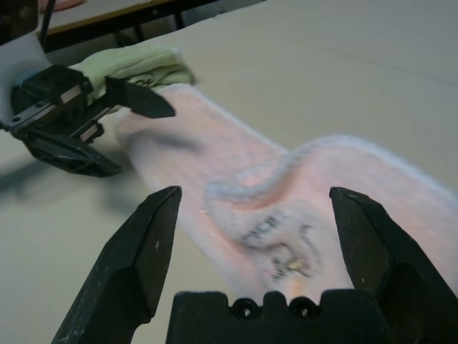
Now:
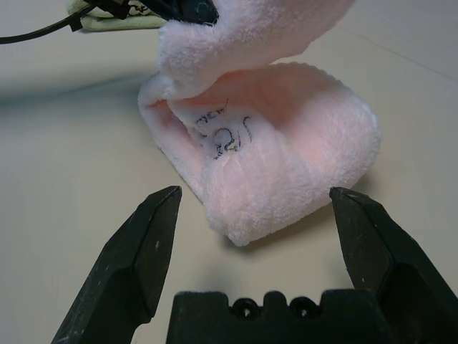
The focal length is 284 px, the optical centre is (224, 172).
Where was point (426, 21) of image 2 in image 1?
[436, 26]
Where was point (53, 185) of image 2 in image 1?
hidden
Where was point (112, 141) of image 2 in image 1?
hidden
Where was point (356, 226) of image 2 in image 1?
on the gripper
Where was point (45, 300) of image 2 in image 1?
out of view
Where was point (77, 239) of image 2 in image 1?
out of view
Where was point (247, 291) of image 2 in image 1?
out of view
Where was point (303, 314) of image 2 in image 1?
on the gripper
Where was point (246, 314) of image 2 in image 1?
on the gripper
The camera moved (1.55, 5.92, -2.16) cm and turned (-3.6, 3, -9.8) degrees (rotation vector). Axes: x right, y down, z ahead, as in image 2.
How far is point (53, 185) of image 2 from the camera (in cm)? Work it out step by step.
Same point in image 1: hidden, so can't triangulate
Depth by eye ≈ 21.5 cm
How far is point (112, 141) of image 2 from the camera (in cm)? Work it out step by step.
Same point in image 1: hidden, so can't triangulate
Depth by eye ≈ 25.6 cm
